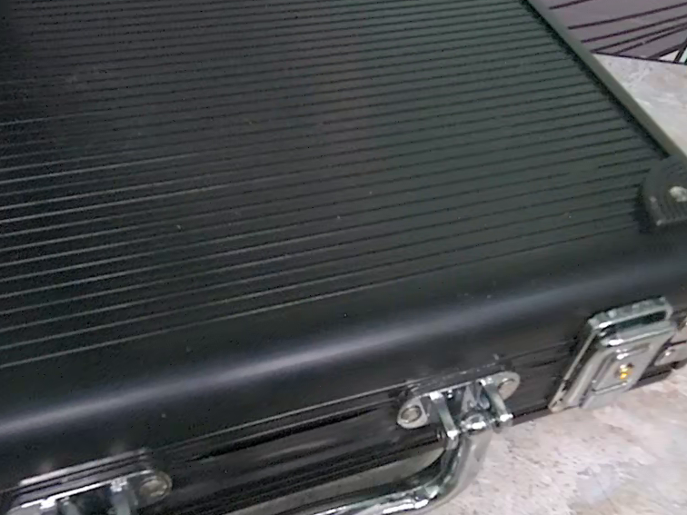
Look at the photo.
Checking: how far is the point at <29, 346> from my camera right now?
Looks like 141 millimeters.
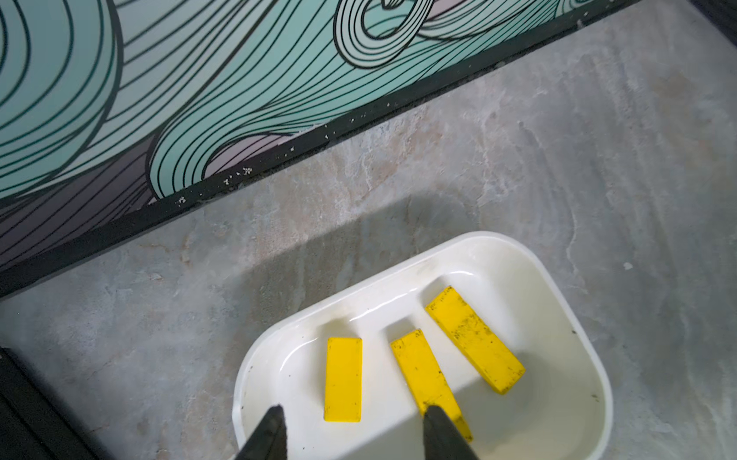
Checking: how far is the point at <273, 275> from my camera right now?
Looks like 277 millimeters.
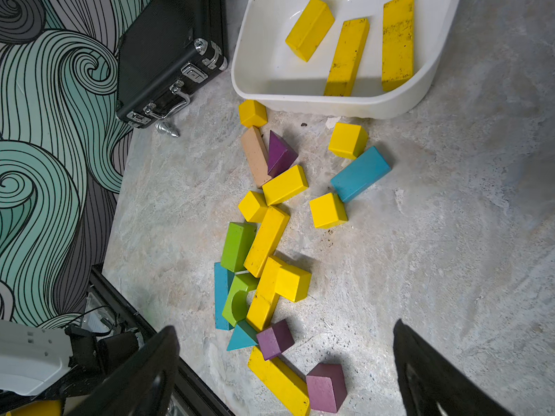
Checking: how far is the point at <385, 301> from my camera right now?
Looks like 243 millimeters.
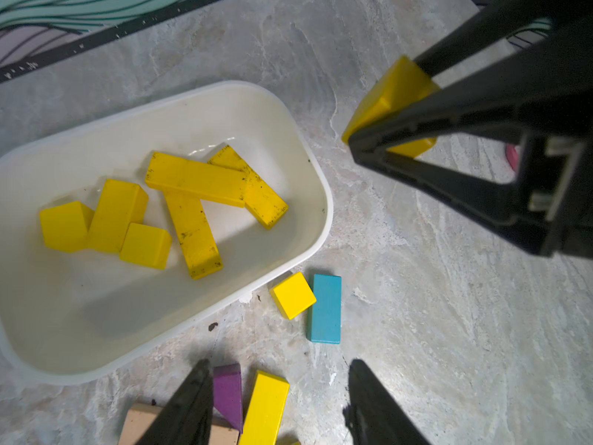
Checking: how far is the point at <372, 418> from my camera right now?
Looks like 72 millimeters.
